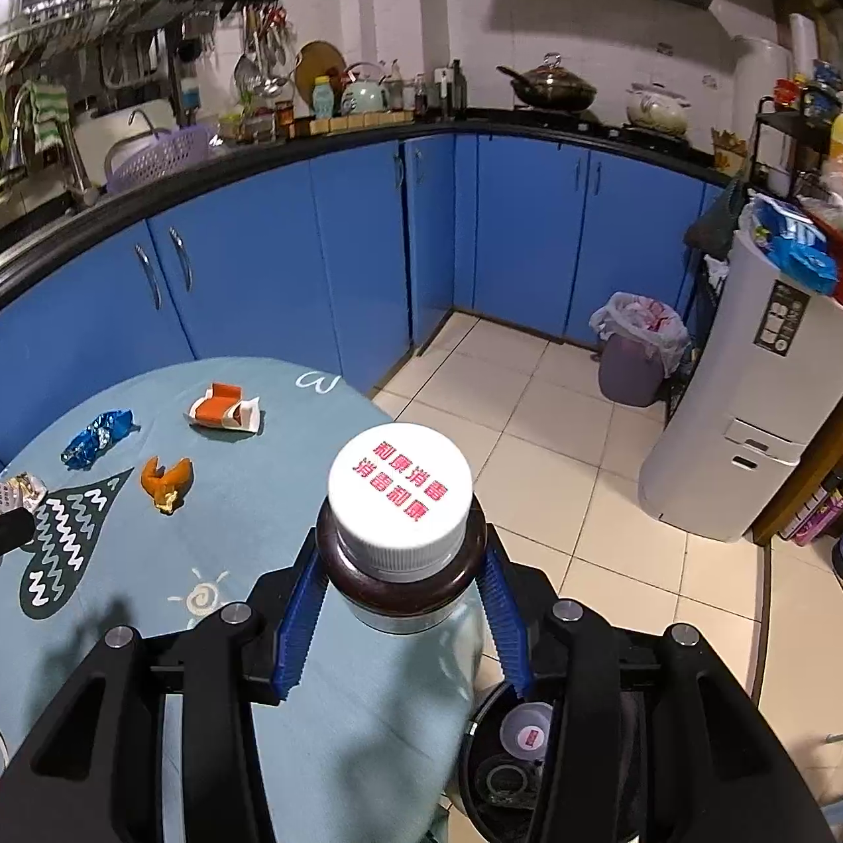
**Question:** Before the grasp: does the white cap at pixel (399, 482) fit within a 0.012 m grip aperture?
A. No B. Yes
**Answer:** A

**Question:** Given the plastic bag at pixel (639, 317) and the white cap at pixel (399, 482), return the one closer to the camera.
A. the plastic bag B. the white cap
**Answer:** B

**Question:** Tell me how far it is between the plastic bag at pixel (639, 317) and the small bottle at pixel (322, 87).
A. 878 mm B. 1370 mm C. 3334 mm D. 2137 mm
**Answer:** B

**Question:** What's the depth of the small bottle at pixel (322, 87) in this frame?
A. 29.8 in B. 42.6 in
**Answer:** B

